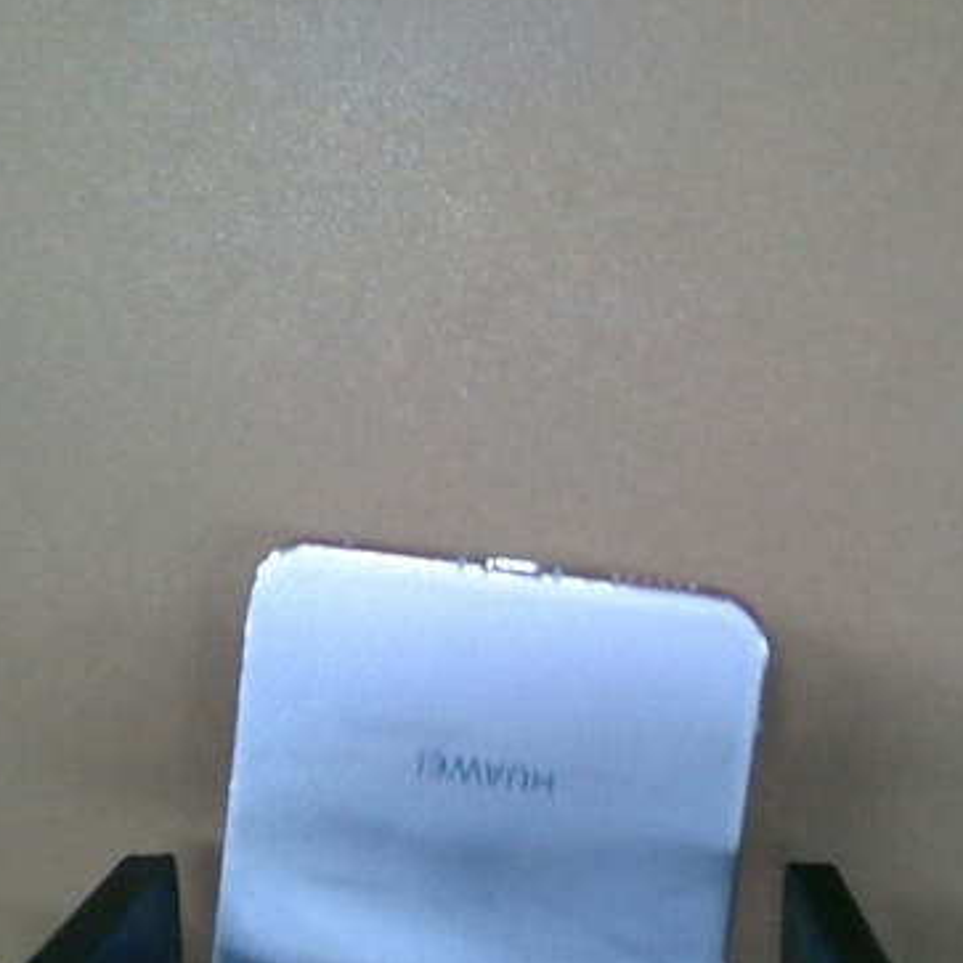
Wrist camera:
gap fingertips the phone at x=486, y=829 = 1 in
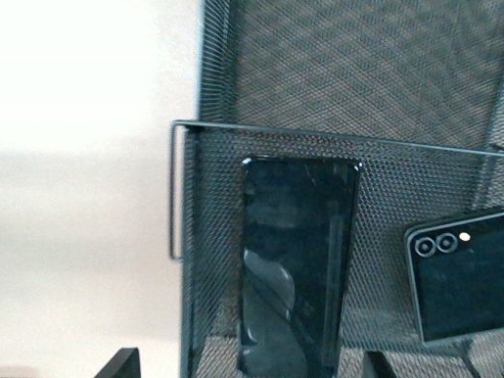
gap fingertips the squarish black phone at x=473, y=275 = 6 in
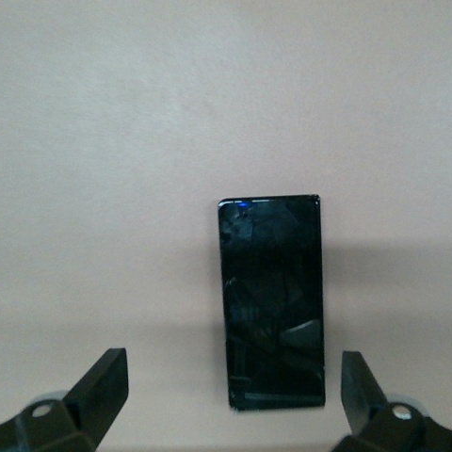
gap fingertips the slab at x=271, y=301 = 3 in
